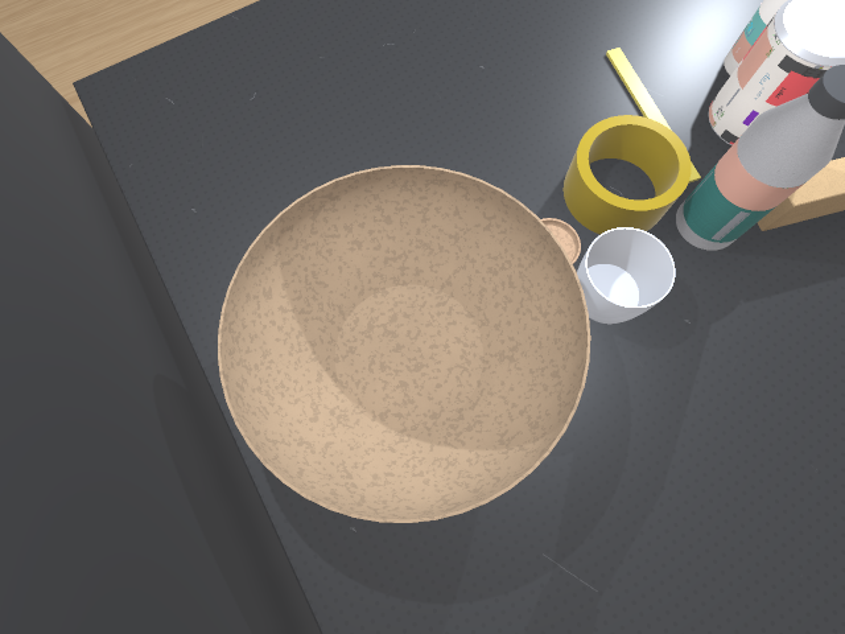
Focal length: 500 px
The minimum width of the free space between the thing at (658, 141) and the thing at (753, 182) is 1.1 centimeters.
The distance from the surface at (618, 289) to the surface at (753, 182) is 12.5 centimeters.
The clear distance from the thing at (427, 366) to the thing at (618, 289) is 2.6 centimeters.
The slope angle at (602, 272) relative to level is 0°.
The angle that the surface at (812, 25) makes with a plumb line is 90°.
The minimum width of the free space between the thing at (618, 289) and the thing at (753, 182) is 5.9 centimeters.
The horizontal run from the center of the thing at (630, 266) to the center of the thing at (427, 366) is 18.1 centimeters.
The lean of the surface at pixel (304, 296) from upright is 46°.
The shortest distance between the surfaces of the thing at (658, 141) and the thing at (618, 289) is 2.2 centimeters.
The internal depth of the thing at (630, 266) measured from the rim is 5.5 centimeters.
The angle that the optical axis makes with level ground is 71°.
